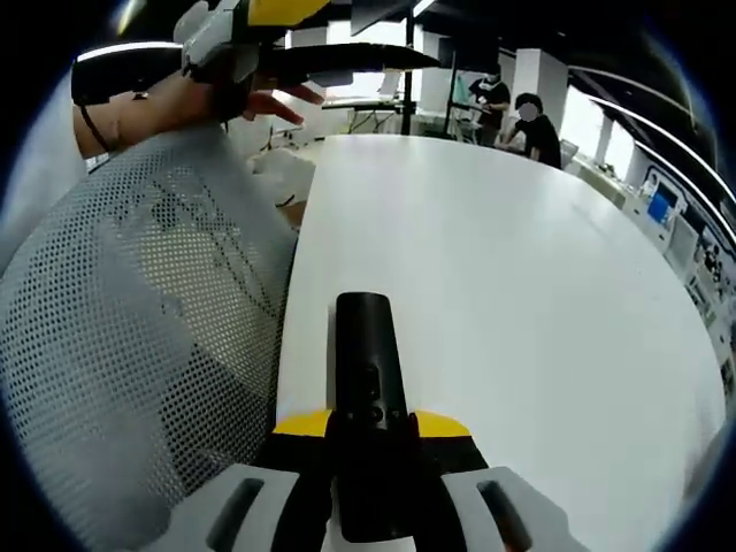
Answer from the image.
<question>I'd like to know which is nearer the camera: the spot at (395,169) or the white table located at (519,299).</question>
<answer>white table located at (519,299)</answer>
<question>Give the 3D distance separating the white table located at (519,299) and the spot at (306,294). Give it in centimetres.</question>
<answer>17.9</answer>
<question>What's the depth of the spot at (534,383) in this frame, in centimetres?</question>
<answer>13.1</answer>
<question>Depth of the spot at (306,294) from the viewer, in centimetres?</question>
<answer>18.2</answer>
